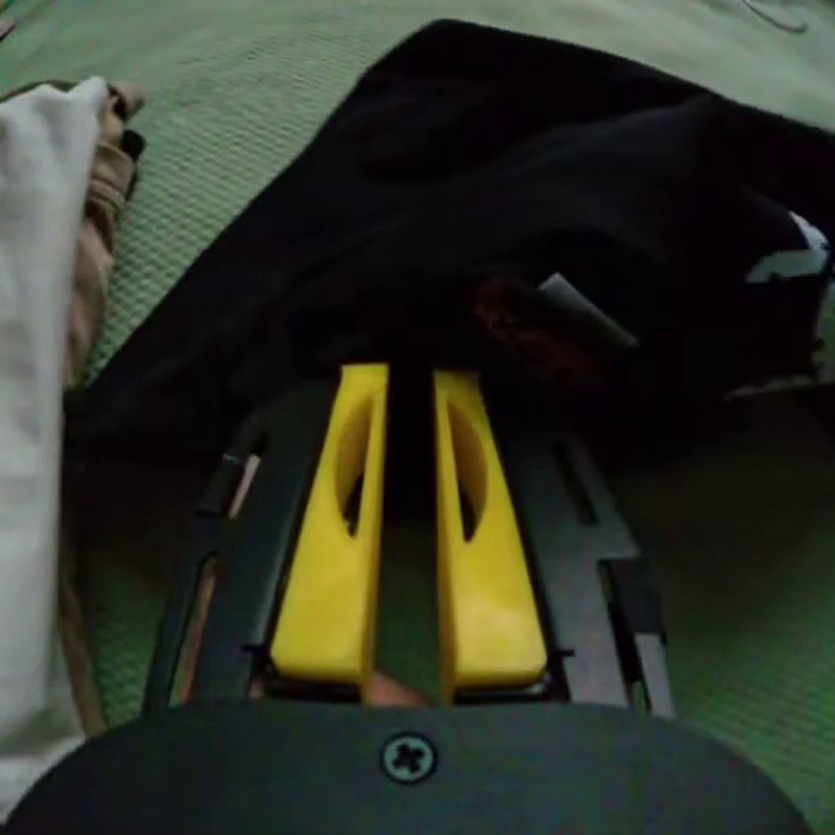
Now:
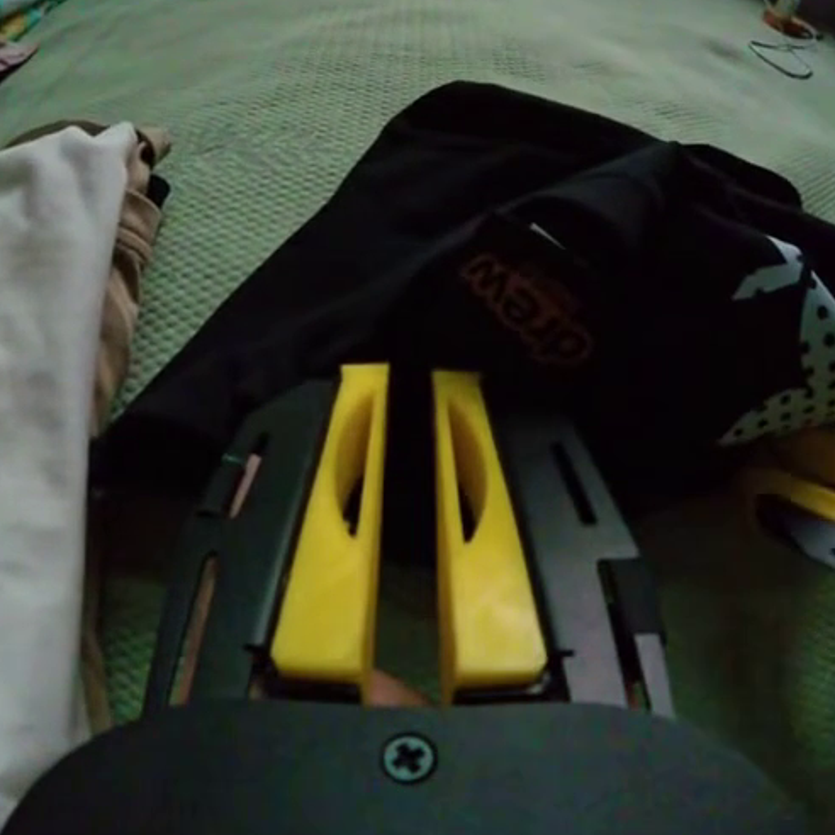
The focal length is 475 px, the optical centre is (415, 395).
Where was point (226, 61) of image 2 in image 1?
[204, 21]
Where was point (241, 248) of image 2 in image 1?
[218, 197]
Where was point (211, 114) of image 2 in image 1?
[188, 71]
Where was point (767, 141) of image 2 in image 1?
[760, 88]
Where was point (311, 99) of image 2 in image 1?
[289, 51]
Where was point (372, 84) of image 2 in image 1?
[351, 34]
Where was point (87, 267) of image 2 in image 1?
[59, 217]
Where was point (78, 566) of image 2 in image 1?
[53, 514]
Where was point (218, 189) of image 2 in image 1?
[194, 142]
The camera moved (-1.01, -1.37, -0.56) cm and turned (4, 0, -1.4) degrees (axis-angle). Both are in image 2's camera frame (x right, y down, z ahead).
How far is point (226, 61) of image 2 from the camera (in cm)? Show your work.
In image 1: (204, 21)
Lens distortion: too large to triangulate
Depth by eye ≈ 37.1 cm
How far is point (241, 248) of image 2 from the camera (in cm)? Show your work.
In image 1: (218, 197)
Lens distortion: too large to triangulate
Depth by eye ≈ 26.4 cm
